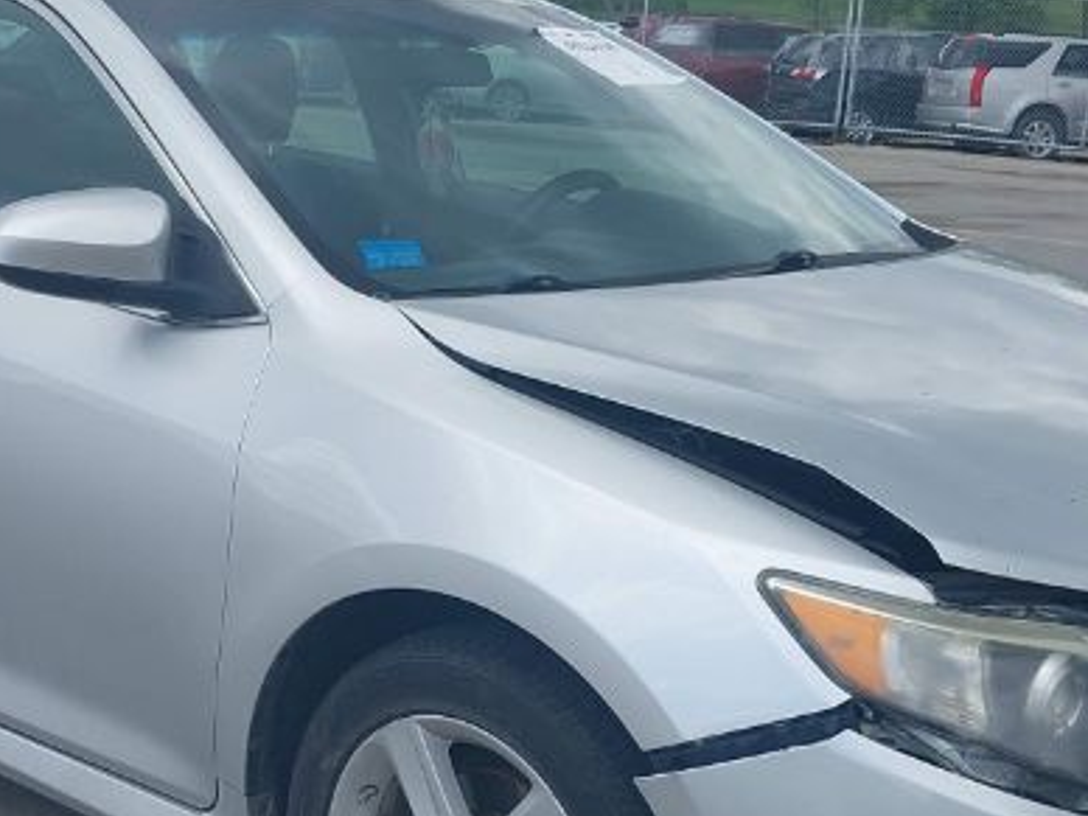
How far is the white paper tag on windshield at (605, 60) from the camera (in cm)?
425.8
